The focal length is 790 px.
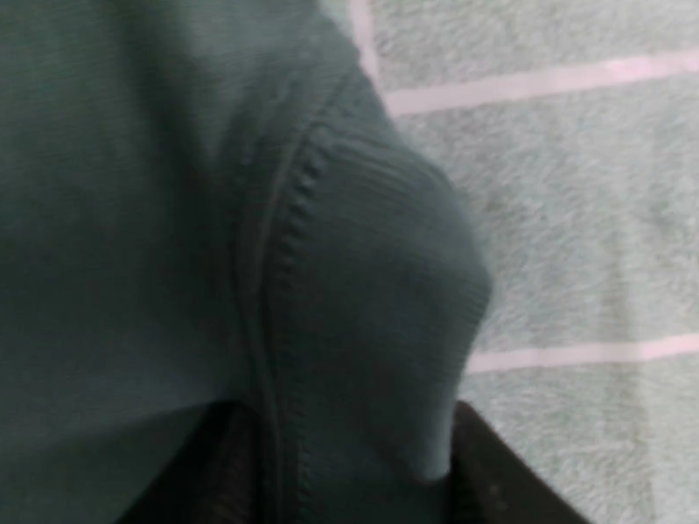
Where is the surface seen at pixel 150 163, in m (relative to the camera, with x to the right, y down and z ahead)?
(-0.026, -0.013, 0.102)

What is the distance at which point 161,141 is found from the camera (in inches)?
3.97

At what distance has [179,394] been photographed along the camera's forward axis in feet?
0.357

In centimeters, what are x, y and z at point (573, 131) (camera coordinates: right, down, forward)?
(3.0, -1.8, 11.0)

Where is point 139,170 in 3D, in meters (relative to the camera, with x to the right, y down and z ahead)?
(-0.027, -0.012, 0.102)

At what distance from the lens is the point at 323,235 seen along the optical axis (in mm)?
96

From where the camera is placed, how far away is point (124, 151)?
0.333 feet

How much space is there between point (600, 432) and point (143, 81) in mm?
81

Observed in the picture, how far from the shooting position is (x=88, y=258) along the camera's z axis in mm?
104

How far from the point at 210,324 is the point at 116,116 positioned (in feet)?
0.097

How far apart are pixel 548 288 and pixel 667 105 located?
1.15 inches

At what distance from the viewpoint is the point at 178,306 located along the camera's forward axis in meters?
0.105

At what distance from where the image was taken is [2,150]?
3.95 inches

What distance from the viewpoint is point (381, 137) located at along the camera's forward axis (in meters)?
0.101

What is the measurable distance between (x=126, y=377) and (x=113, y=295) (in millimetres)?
12

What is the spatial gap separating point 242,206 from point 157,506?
0.037m

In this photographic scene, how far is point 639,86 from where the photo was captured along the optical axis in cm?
10.9

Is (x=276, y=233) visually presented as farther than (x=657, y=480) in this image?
No

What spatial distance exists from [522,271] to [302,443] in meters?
0.039

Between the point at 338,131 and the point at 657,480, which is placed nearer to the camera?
the point at 338,131
